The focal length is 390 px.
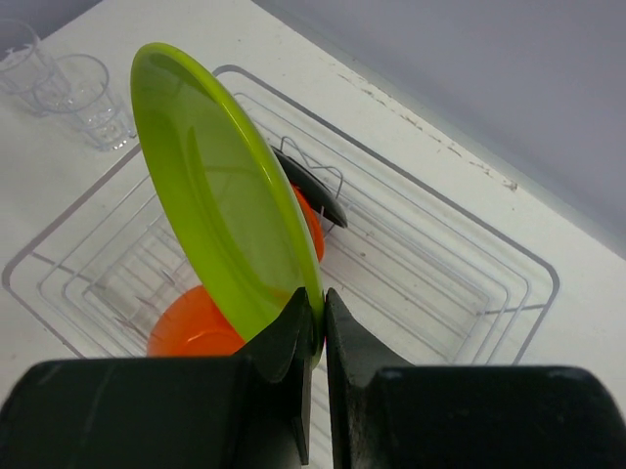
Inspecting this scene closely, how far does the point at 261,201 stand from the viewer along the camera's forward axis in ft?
0.563

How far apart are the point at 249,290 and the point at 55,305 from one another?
0.341m

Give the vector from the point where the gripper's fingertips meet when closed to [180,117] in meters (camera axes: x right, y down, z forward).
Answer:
(-0.064, -0.075, 0.029)

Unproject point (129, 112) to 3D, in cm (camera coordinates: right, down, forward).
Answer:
(-26.1, -17.4, 52.0)

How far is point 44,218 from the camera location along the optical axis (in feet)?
1.532

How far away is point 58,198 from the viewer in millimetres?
476

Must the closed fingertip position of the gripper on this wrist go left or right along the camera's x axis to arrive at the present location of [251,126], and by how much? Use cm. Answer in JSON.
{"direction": "left", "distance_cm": 1.9}

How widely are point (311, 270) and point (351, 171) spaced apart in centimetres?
39.1

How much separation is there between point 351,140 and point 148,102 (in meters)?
0.355

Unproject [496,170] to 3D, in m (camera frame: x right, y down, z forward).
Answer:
(0.230, -0.092, 0.502)

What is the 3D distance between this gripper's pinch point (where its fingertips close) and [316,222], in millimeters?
198

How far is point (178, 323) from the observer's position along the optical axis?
309 millimetres

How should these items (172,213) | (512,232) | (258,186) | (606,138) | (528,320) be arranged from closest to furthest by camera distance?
(258,186) < (172,213) < (606,138) < (528,320) < (512,232)

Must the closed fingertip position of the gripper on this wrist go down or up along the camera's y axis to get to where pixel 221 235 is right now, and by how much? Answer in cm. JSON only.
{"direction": "up", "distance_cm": 2.1}

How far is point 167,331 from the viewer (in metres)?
0.311

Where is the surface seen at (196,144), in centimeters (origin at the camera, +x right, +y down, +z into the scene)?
(-6.1, -4.7, 18.7)

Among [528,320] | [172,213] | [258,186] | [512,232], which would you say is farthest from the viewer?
[512,232]

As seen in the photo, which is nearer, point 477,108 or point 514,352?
point 514,352

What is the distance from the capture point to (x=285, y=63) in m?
0.556

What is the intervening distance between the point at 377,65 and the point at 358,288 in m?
0.327

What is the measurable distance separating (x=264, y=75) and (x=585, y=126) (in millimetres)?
405

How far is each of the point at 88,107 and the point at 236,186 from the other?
46.7cm

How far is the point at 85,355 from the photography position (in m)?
0.414

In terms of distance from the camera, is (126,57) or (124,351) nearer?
(124,351)

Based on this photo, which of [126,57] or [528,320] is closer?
[528,320]

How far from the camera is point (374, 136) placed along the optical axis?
0.516 metres

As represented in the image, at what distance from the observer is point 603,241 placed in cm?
47.3
